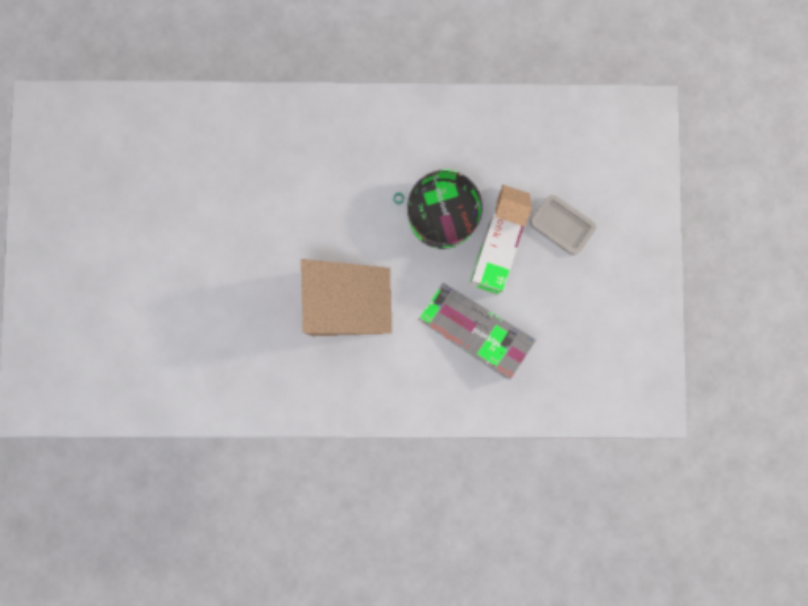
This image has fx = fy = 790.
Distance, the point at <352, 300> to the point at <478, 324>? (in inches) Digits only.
7.5

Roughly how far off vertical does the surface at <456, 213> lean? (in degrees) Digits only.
90

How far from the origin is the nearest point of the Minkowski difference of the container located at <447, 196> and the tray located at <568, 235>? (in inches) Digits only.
3.1

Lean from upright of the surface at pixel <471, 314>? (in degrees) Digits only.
76

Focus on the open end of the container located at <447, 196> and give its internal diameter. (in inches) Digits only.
4.2

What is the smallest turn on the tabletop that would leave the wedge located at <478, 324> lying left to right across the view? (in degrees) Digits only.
34

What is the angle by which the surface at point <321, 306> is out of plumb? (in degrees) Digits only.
44

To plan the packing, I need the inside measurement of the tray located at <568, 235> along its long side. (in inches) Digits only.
2.9

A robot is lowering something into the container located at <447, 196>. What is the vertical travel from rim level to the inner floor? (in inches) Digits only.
2.3

